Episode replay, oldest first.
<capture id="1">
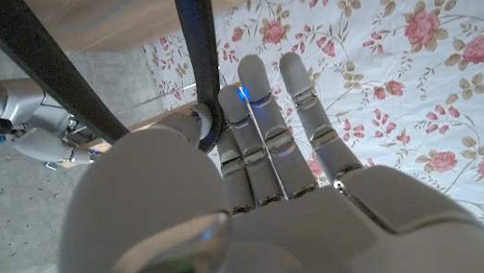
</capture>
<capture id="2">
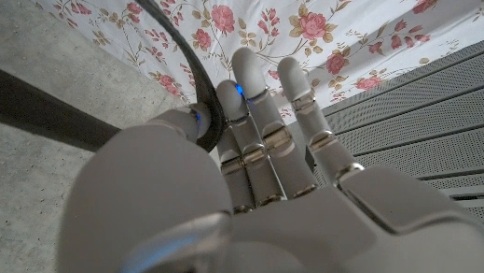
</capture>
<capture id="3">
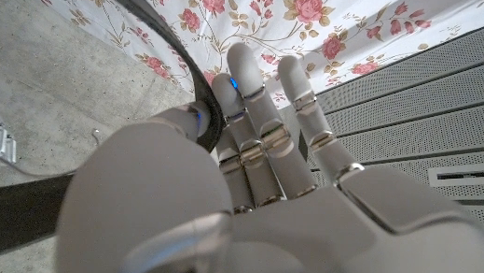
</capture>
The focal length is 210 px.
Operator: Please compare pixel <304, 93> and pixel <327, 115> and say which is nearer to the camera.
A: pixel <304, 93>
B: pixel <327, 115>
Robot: A: pixel <304, 93>
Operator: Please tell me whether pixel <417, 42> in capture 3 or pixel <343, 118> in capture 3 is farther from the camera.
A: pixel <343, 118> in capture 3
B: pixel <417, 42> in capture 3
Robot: A: pixel <343, 118> in capture 3
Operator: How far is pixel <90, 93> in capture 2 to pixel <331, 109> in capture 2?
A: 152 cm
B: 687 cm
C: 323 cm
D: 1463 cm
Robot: A: 152 cm
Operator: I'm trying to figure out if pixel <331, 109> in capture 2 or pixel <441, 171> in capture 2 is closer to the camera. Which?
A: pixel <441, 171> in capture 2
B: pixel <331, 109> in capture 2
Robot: A: pixel <441, 171> in capture 2
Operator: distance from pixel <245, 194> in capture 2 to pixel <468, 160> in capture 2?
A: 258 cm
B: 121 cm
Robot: B: 121 cm
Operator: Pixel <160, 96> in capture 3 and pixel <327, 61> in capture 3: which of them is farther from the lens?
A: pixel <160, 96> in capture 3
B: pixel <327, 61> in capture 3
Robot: A: pixel <160, 96> in capture 3
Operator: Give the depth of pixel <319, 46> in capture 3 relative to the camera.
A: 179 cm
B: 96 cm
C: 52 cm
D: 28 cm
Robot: C: 52 cm
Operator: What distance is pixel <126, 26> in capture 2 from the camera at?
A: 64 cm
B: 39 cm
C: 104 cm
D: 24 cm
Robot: A: 64 cm
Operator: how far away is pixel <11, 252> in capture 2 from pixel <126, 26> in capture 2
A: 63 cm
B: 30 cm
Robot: A: 63 cm
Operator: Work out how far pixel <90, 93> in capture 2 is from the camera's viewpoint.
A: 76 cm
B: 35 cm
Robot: A: 76 cm
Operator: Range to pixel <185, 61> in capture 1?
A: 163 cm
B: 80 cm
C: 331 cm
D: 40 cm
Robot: B: 80 cm
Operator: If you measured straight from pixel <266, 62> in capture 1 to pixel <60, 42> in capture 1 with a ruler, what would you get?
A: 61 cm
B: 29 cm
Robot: A: 61 cm
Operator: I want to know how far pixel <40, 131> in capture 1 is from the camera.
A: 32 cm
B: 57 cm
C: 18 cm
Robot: A: 32 cm
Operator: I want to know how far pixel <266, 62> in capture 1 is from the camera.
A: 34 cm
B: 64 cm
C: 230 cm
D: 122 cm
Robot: B: 64 cm
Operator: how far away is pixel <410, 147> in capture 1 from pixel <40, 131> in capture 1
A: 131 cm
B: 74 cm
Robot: B: 74 cm
